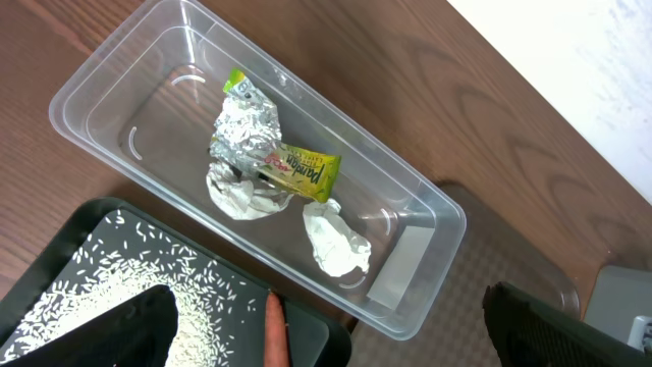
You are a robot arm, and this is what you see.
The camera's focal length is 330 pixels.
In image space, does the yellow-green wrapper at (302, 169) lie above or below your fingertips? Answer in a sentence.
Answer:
In the photo, the yellow-green wrapper at (302, 169) is above the fingertips.
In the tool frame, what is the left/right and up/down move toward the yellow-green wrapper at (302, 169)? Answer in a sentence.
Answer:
It's 25 mm to the left and 57 mm down.
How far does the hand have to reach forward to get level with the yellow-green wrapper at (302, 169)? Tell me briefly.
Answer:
Looks like 224 mm.
